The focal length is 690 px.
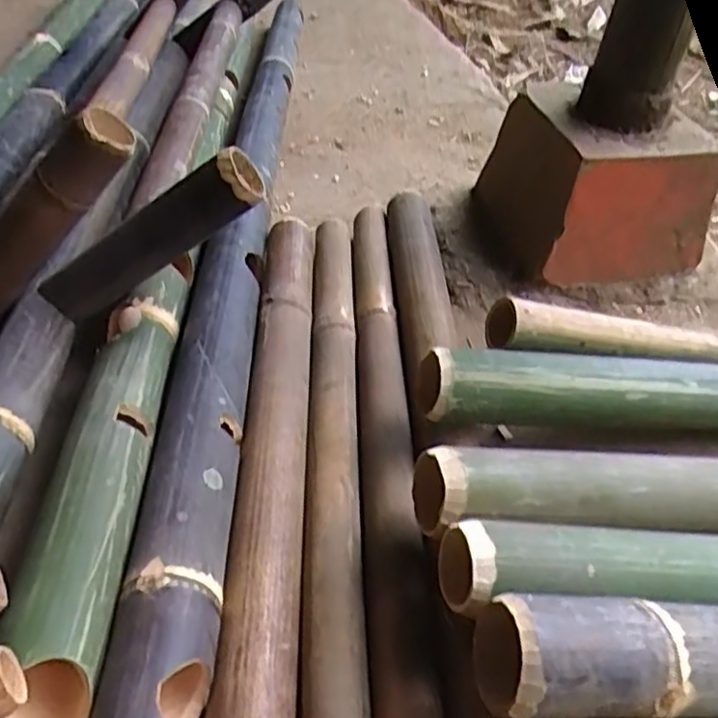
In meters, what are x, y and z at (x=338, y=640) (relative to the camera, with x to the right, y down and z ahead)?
(-0.014, 0.194, 0.484)

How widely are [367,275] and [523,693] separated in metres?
0.47

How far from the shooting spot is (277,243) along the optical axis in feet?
2.53

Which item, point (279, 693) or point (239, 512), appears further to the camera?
point (239, 512)

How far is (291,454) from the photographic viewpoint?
58.9 centimetres

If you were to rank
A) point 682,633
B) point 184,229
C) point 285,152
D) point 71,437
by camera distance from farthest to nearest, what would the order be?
point 285,152, point 184,229, point 71,437, point 682,633

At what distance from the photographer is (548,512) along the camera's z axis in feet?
1.61

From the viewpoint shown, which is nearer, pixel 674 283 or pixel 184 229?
pixel 184 229

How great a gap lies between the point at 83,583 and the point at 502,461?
0.29 m

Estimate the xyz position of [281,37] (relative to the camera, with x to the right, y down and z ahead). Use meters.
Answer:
(-0.122, -0.507, 1.082)

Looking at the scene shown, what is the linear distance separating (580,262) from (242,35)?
2.060 ft

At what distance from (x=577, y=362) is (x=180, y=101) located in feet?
1.79

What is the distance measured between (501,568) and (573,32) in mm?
1582

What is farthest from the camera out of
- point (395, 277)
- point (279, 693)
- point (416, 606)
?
point (395, 277)

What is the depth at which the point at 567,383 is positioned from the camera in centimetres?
58.6

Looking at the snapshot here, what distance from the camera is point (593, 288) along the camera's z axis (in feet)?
2.63

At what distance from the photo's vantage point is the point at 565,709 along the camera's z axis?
0.38 metres

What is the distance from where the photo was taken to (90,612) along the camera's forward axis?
43.9 cm

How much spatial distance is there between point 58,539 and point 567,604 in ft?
1.12

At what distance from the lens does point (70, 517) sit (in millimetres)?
494

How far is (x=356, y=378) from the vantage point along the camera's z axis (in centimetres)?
67.1

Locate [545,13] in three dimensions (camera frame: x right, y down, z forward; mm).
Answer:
(467, -863, 1716)

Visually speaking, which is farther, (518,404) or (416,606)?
(518,404)
